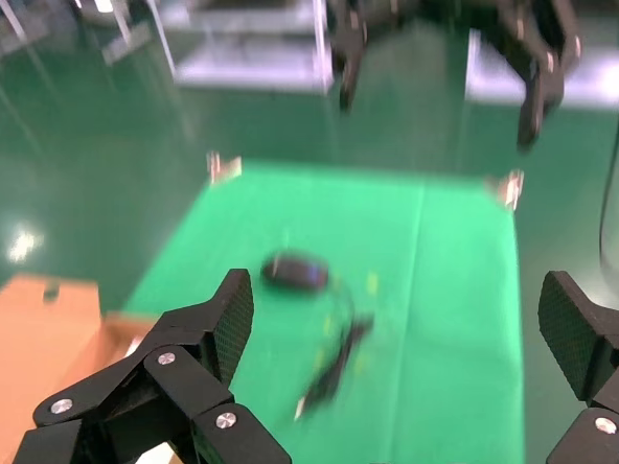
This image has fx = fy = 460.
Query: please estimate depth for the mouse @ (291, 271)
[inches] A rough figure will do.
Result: 27 in
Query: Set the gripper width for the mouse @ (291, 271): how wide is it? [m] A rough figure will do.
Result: 0.05 m
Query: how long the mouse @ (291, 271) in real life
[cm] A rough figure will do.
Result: 10 cm
